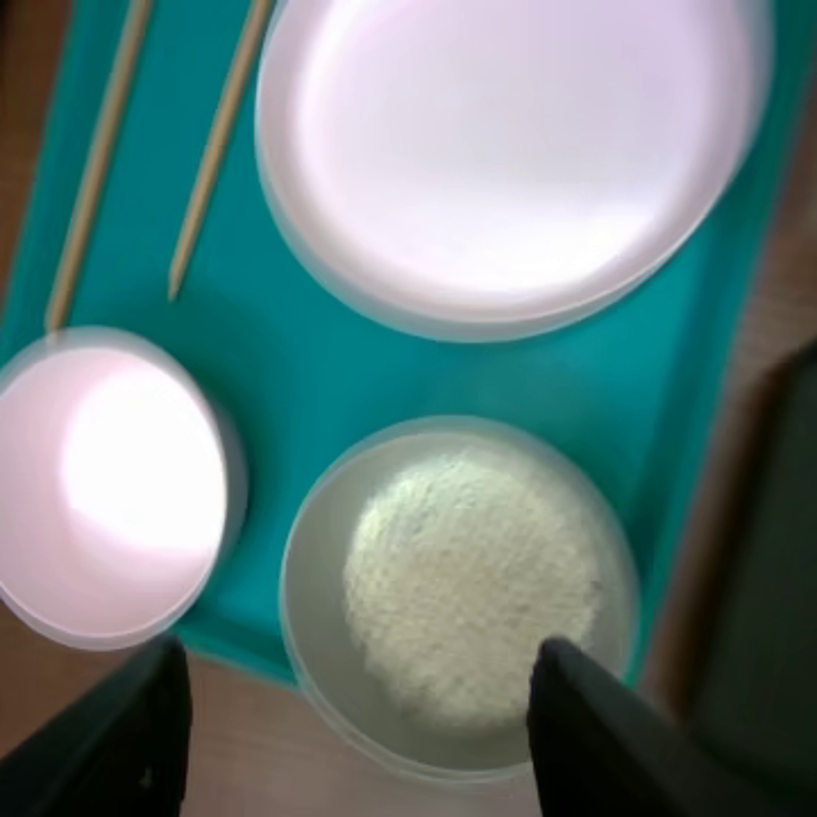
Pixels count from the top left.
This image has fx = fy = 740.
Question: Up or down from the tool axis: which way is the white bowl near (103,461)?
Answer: Down.

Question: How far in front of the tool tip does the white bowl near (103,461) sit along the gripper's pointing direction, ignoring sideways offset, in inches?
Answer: 8.1 in.

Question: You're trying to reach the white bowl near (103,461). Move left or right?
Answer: Left.

